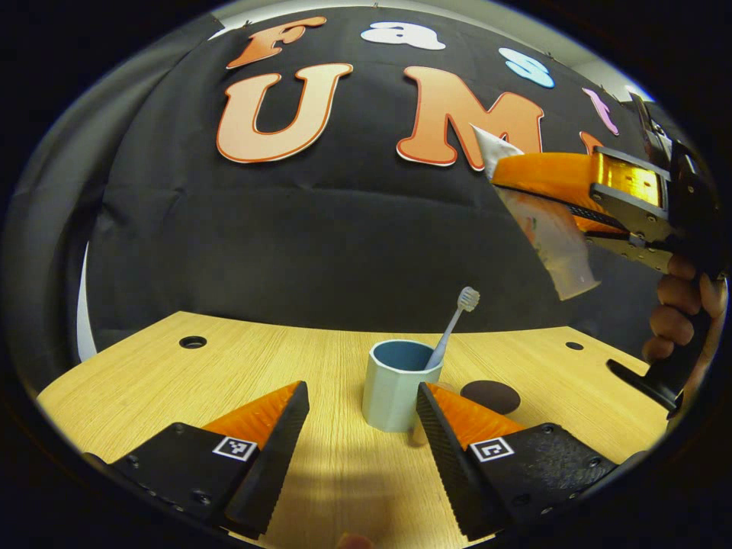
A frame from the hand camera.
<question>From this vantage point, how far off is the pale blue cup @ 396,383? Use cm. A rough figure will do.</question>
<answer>About 20cm from the camera.</answer>
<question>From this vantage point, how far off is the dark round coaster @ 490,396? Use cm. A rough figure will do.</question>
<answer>About 28cm from the camera.</answer>
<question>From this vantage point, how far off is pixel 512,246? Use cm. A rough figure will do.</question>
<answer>About 49cm from the camera.</answer>
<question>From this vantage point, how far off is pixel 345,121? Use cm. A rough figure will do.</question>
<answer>About 40cm from the camera.</answer>
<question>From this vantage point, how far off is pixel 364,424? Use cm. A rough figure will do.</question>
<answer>About 23cm from the camera.</answer>
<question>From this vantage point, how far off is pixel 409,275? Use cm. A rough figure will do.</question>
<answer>About 50cm from the camera.</answer>
